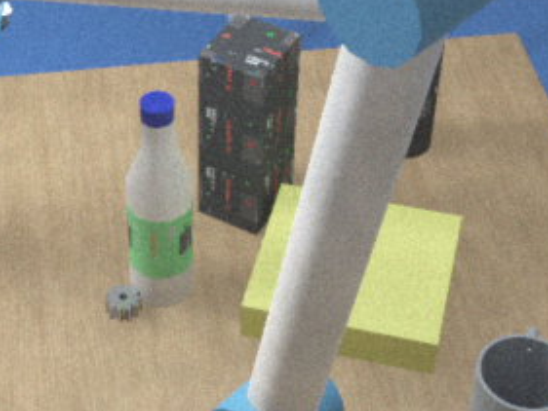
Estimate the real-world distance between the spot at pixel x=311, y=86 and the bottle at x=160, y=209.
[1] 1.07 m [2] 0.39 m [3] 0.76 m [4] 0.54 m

[2] 0.39 m

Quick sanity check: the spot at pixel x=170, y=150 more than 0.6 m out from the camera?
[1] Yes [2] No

[1] Yes

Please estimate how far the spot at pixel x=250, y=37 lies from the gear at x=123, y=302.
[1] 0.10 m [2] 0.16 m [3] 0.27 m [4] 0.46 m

[3] 0.27 m

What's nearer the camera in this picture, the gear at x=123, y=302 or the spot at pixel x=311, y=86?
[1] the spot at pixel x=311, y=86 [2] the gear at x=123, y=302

[2] the gear at x=123, y=302

